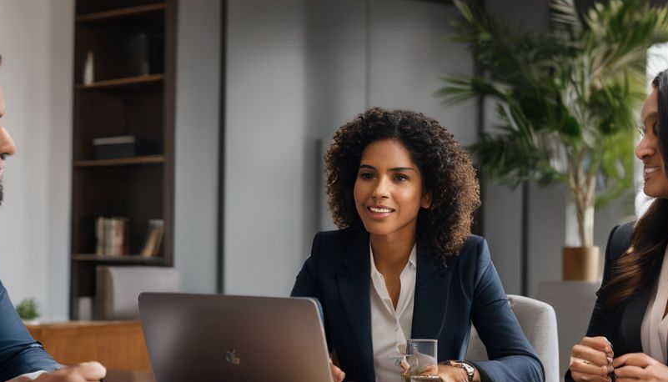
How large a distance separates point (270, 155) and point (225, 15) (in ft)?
2.60

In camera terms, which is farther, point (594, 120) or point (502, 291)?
point (594, 120)

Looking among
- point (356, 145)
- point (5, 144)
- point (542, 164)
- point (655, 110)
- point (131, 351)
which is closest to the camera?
point (5, 144)

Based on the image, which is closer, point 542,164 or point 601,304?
point 601,304

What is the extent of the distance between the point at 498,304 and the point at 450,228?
22cm

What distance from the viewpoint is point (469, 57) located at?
6865 mm

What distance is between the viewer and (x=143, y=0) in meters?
6.34

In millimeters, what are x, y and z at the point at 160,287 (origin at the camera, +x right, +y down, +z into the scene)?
(-809, 449, 5063)

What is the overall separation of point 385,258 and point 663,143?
71cm

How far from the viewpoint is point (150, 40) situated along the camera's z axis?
5878 millimetres

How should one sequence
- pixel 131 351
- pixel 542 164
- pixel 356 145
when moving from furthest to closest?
pixel 542 164
pixel 131 351
pixel 356 145

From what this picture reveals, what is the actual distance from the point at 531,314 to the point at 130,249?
159 inches

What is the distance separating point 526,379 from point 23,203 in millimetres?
4484

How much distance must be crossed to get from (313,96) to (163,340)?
421 cm

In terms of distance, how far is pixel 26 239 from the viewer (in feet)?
20.4

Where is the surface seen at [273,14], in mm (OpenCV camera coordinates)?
(-332, -961, 5898)

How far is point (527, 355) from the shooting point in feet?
7.75

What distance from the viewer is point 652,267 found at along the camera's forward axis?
2.33 metres

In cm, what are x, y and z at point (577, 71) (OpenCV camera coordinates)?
(127, -62, 572)

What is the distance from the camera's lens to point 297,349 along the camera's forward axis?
1.76 m

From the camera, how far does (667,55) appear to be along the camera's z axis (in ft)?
20.6

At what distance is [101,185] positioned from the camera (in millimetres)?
6353

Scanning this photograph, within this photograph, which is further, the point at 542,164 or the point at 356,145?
the point at 542,164
